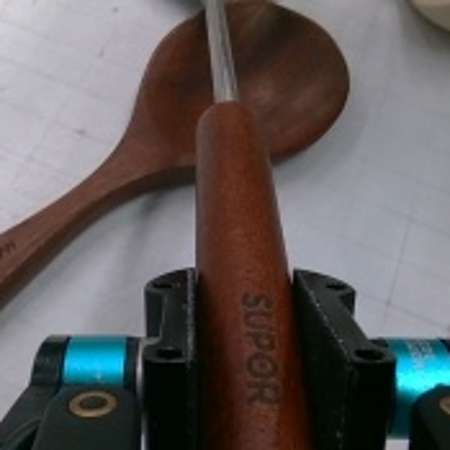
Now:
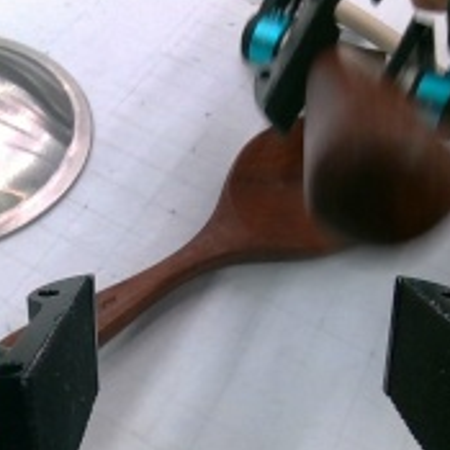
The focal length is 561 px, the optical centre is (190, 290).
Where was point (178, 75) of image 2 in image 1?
out of view
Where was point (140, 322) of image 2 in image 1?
[51, 269]
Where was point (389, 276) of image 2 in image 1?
[341, 185]
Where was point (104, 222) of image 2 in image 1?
out of view
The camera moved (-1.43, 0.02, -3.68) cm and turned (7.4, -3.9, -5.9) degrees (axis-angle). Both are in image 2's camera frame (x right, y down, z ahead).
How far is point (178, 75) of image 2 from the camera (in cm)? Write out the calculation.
Match in image 1: out of view, so can't triangulate
Depth by eye: about 31.1 cm
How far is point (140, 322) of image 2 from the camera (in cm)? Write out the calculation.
Match in image 1: (51, 269)
Lens distortion: small
Corrected for the turn = (51, 269) rotated by (-7.4, 3.9, 5.9) degrees = (90, 329)
Disparity in x = 90 - 140 = -50 px
Pixels from centre = 90 - 190 = -100 px
Depth = (focal length * move right - pixels from centre * move ahead) / disparity = (561 * (-1.43) - (-100) * (-3.68)) / (-50) = (-802.23 - 368) / (-50) = -1170.23 / (-50) = 23.4 cm
